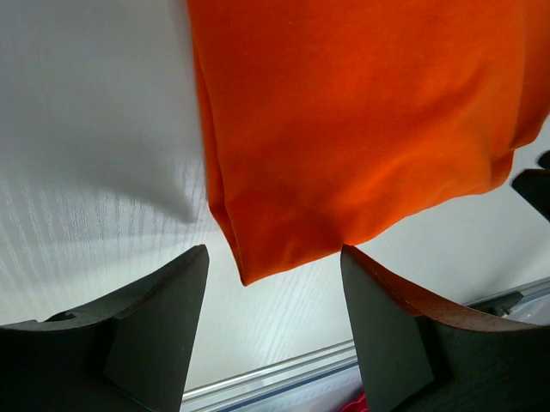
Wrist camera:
1. Guess how far point [194, 272] is from the lens. Tell me briefly.
13.0 centimetres.
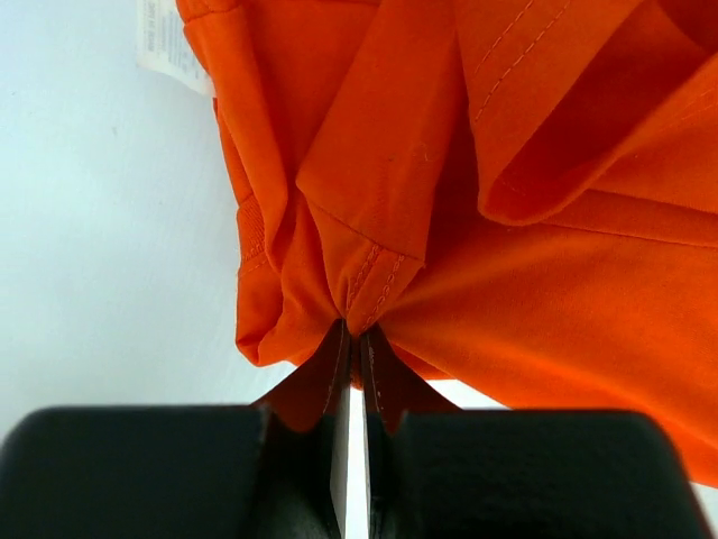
2. Guess how far point [375, 295] is from the lens. Tell me briefly.
12.9 centimetres.
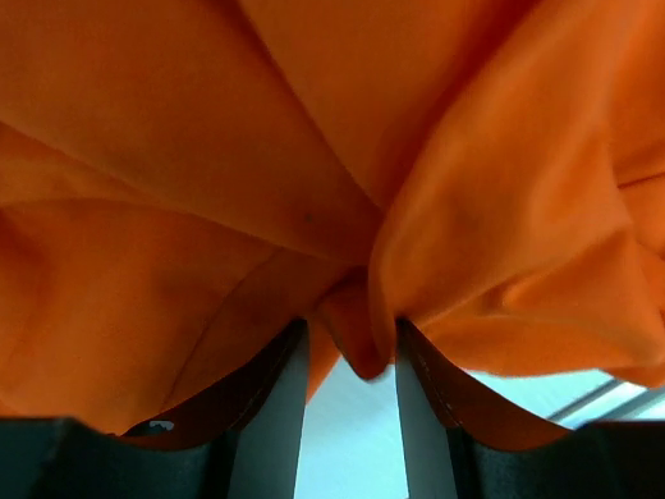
3. Guess how far point [661, 356] is from the lens. Tell me briefly.
14.0 centimetres.
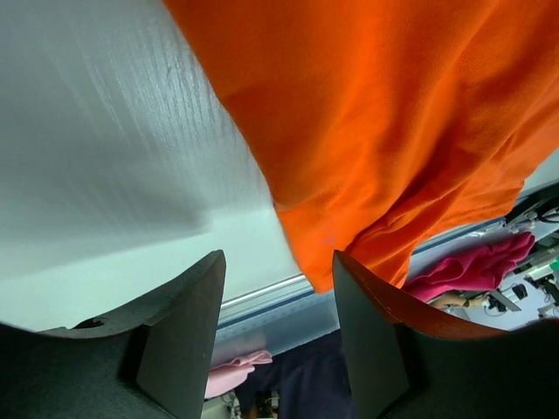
4. Guess how far point [503, 242] is from the lens. Tell me briefly.
51.3 centimetres.
